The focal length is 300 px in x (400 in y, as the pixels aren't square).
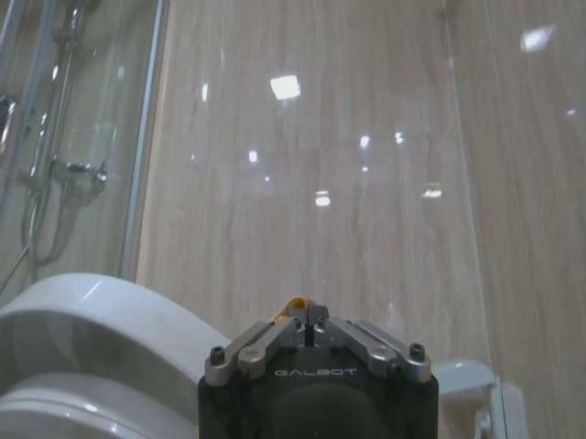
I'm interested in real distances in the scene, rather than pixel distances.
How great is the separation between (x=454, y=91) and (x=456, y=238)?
0.324m

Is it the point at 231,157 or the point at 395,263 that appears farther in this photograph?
the point at 231,157

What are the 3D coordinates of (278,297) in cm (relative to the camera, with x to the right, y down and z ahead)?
(-4.8, 16.0, 83.7)

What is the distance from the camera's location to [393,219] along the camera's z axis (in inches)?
31.54

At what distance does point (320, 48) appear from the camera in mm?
977

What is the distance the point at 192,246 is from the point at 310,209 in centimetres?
38.7

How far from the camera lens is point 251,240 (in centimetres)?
89.0

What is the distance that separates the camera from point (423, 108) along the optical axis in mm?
845

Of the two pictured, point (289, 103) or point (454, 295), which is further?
point (289, 103)

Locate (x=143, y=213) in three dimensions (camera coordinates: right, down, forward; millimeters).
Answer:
(-522, -22, 1010)

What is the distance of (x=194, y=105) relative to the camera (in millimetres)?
1061

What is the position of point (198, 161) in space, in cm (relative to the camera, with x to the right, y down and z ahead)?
(-33.0, -15.5, 100.3)

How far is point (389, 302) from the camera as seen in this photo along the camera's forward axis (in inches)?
30.03

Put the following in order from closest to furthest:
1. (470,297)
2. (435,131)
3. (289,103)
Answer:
(470,297) → (435,131) → (289,103)

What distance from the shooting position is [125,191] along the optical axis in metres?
0.997

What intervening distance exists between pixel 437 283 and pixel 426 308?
5.6cm

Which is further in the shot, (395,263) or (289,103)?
(289,103)

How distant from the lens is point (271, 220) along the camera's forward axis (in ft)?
2.913

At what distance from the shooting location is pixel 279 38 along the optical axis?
3.373 feet

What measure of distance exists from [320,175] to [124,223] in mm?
654

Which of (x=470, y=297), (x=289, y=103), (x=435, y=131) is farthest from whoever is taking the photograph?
(x=289, y=103)

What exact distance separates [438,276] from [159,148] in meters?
0.951

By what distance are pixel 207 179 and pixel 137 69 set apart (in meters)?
0.464
